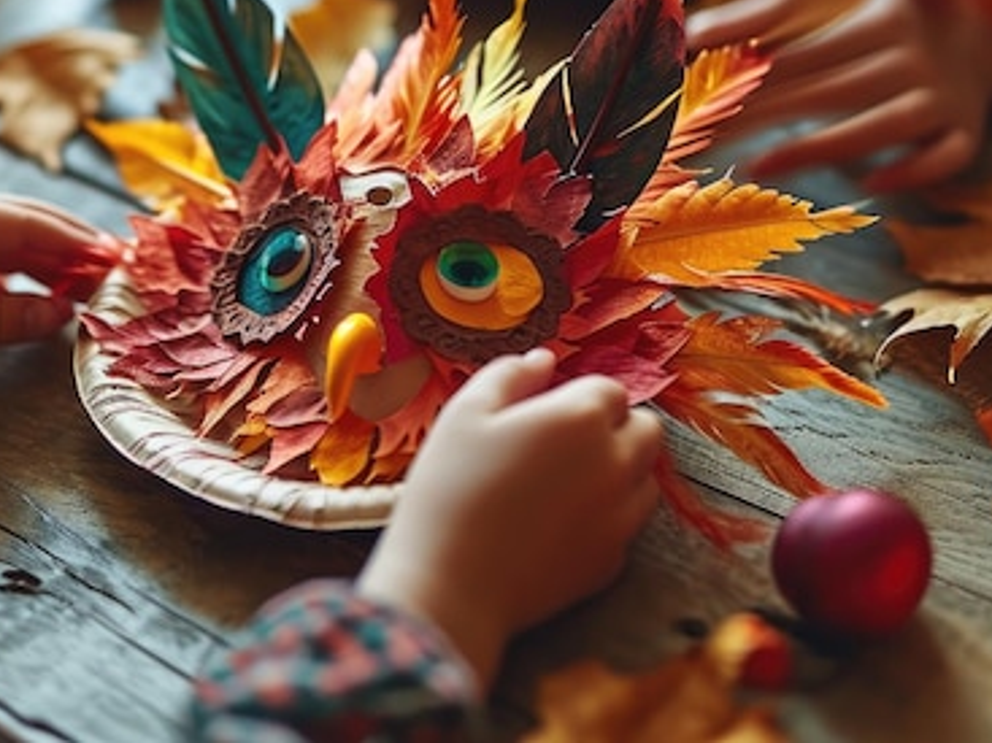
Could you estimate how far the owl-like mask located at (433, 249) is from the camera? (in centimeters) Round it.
I'd say 81 cm.
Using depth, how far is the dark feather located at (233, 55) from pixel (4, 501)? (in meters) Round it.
Estimated: 0.16 m.
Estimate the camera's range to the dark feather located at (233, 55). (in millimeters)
Estimated at 870 mm.
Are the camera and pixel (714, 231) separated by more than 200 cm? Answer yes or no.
No
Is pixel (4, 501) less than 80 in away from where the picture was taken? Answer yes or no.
Yes
